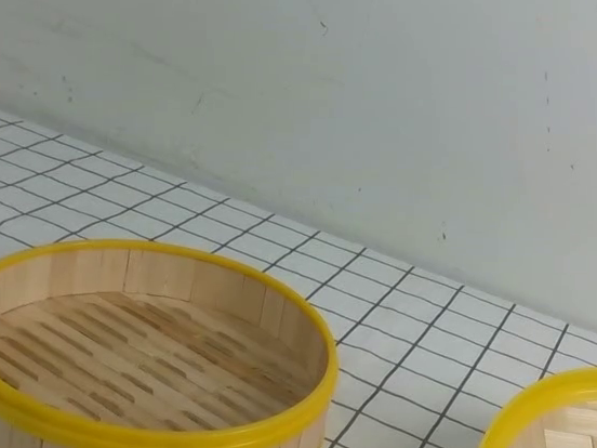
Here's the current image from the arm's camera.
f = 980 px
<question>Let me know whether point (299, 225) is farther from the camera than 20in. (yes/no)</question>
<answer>Yes</answer>
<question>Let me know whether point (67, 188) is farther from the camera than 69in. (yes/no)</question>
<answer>No</answer>
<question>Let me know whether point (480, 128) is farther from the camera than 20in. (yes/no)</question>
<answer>Yes</answer>
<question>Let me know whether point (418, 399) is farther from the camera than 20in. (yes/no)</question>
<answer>Yes</answer>
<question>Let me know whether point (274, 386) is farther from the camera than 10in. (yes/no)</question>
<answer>Yes</answer>
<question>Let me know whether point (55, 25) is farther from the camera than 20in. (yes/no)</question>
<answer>Yes</answer>
